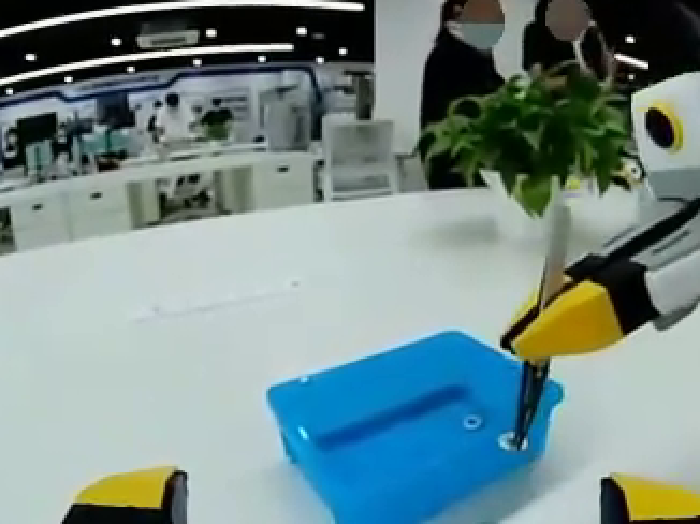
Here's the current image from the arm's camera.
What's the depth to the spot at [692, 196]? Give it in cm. 18.4 centimeters
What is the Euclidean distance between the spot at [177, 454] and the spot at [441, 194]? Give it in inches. 44.1 inches
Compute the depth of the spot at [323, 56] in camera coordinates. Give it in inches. 192.4 inches
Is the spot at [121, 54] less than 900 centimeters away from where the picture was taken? Yes
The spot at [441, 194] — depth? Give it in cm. 129.5 centimeters
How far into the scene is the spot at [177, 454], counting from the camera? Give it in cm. 30.6 centimeters
